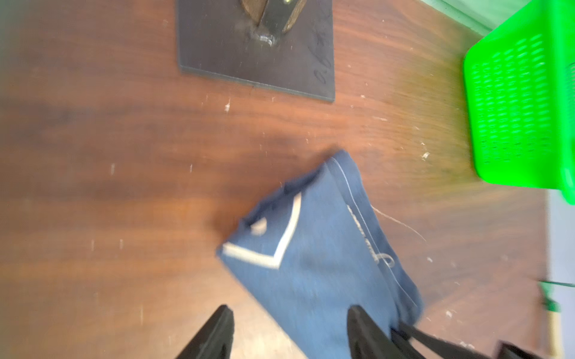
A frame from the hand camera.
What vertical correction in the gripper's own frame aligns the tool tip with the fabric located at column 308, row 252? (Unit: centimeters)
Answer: down: 4.2
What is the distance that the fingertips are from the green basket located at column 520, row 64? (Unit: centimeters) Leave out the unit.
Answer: 39.8
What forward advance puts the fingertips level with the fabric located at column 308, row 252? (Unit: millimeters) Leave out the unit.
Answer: 73
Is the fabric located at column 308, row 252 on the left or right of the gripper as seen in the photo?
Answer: right
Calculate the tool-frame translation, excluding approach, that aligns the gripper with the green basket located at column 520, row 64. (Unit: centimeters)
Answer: right: 30.2; up: 10.4
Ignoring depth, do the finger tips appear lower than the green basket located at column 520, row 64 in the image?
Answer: yes
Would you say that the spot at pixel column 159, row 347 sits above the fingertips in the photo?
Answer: no
